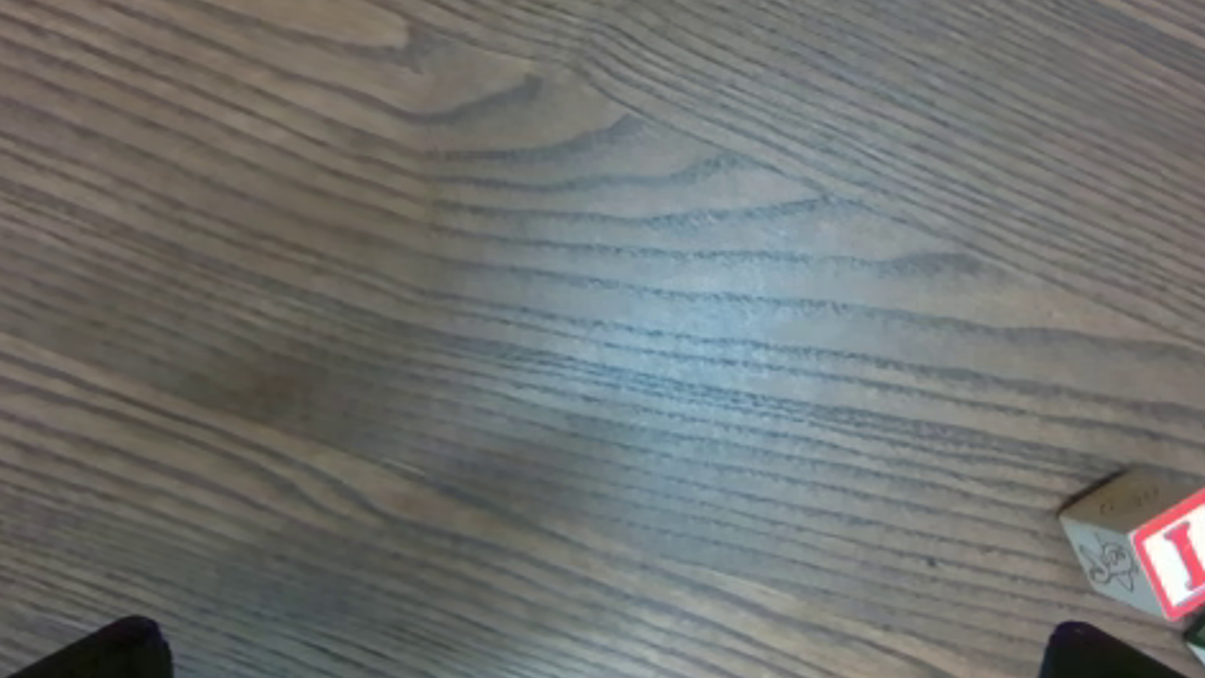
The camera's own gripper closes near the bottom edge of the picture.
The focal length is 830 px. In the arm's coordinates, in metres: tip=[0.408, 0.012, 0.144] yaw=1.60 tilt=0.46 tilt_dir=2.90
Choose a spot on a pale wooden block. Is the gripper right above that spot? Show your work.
Pale wooden block: at (1147, 525)
Where the gripper would land: (519, 483)
Error right in the image ≈ 0.177 m
Error up in the image ≈ -0.009 m
Image right, in the arm's axes = (cos(yaw), sin(yaw)) = (cos(1.60), sin(1.60)) = (-0.029, 1.000)
Image up, in the arm's axes = (-sin(yaw), cos(yaw)) = (-1.000, -0.029)
Move = error right * image right + error up * image up = 0.177 * (-0.029, 1.000) + (-0.009) * (-1.000, -0.029) = (0.004, 0.177) m
Goal = tip + move = (0.408, 0.012) + (0.004, 0.177) = (0.412, 0.189) m
Distance to move = sqrt(0.004^2 + 0.177^2) = 0.177 m
Lined up (within 0.02 m)? 0.177 >= 0.02, so no
